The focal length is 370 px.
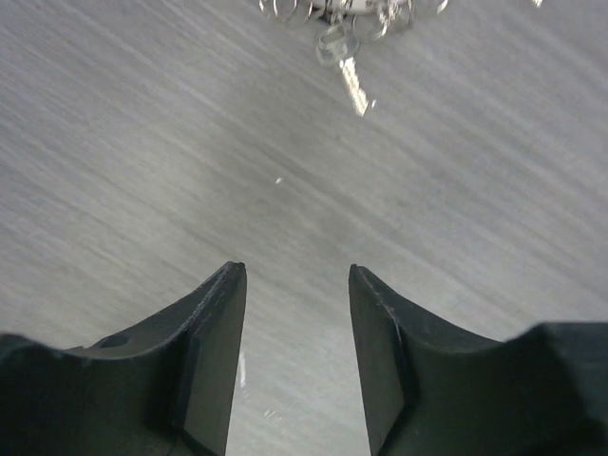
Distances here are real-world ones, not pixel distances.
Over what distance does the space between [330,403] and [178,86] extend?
0.221 m

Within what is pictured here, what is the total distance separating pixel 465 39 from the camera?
0.220 metres

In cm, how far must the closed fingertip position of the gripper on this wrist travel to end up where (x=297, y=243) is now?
8.4

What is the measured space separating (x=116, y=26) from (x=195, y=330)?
20.8 cm

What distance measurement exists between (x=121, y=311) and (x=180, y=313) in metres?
0.165

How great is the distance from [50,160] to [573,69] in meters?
0.321

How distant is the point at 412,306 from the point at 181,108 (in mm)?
183

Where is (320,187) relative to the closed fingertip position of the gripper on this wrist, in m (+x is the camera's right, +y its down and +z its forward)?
(0.013, -0.044, 0.079)

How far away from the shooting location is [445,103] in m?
0.224

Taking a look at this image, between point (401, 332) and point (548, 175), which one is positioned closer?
point (401, 332)

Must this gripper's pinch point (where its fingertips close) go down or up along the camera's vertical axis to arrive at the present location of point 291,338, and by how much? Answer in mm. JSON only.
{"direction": "down", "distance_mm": 52}

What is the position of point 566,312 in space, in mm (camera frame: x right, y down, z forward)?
(172, 54, 243)

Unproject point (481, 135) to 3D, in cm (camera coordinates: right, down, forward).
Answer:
(10.8, -5.8, 22.7)

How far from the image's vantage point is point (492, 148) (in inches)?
8.99

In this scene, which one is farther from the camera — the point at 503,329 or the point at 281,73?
the point at 503,329

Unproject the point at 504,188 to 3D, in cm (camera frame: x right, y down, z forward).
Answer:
(12.5, -2.6, 23.2)

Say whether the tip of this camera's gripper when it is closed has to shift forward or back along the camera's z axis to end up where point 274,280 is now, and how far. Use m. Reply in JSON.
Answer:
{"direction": "forward", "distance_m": 0.085}

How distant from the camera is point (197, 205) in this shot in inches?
8.96

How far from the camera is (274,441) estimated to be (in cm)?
24.9

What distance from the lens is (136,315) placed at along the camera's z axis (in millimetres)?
235

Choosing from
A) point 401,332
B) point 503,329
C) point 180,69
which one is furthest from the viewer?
point 503,329

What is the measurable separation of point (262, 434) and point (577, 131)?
0.280 meters

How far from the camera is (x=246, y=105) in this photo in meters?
0.221

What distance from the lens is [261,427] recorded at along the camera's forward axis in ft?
0.811

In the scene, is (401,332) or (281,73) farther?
(281,73)

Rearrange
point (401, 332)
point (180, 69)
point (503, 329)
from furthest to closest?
point (503, 329) → point (180, 69) → point (401, 332)

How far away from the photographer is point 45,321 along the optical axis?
0.769 ft
